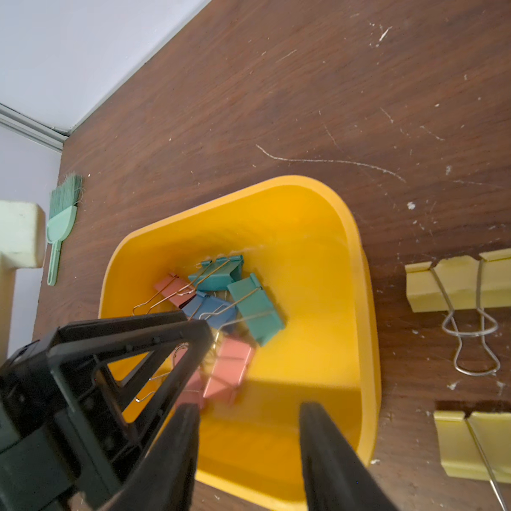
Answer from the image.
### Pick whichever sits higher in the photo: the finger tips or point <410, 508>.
The finger tips are higher in the photo.

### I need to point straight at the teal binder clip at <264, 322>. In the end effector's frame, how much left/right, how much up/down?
You'd move 2.2 centimeters right and 5.3 centimeters down.

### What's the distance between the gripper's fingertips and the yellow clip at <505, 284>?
About 14.7 centimeters from the yellow clip at <505, 284>.

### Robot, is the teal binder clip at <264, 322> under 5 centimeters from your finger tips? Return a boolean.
false

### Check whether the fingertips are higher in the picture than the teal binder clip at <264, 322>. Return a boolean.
False.

